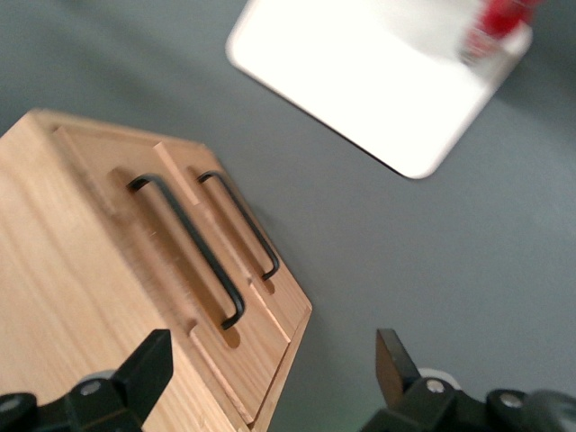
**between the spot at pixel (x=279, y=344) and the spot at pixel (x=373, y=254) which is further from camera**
The spot at pixel (x=373, y=254).

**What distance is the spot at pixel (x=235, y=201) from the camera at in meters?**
0.509 m.

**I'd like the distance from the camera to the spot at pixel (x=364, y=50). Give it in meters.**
0.533 m.

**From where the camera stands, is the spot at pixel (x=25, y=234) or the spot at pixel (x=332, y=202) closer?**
The spot at pixel (x=25, y=234).

